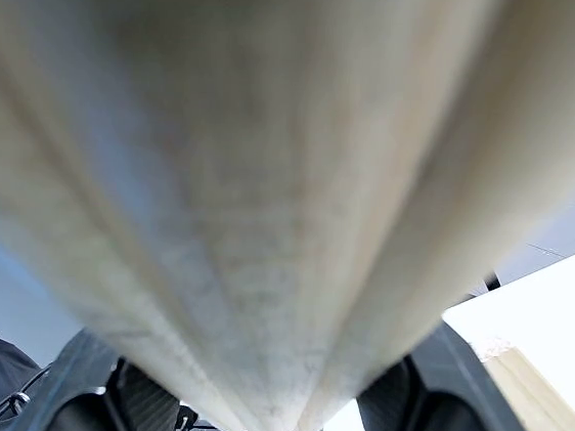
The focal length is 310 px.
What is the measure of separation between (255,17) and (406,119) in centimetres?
2.0

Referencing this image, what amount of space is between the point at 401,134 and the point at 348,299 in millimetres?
27

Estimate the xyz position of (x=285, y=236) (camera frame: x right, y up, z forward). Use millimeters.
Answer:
(0, -3, 44)

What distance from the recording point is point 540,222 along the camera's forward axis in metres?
0.047

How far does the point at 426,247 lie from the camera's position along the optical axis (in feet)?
0.156

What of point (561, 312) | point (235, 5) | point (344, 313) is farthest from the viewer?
point (561, 312)

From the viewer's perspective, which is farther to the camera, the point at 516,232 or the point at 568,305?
the point at 568,305

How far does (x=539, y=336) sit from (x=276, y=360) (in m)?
0.570

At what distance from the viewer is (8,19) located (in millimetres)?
33

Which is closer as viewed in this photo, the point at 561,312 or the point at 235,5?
the point at 235,5

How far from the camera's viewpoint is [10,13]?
0.033 meters

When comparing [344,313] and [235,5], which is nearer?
[235,5]

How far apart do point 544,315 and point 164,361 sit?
625 mm

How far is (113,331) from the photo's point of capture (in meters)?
0.054

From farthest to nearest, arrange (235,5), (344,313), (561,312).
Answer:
1. (561,312)
2. (344,313)
3. (235,5)

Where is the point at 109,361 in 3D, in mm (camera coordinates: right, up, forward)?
(-32, -26, 53)

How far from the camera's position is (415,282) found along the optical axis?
0.166 feet

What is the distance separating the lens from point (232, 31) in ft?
0.099

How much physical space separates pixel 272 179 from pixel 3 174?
3.4 cm

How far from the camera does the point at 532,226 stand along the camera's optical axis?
0.155 ft

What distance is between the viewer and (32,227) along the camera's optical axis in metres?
0.039

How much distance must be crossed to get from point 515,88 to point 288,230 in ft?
0.098

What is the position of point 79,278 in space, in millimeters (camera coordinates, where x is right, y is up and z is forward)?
(-34, -10, 48)
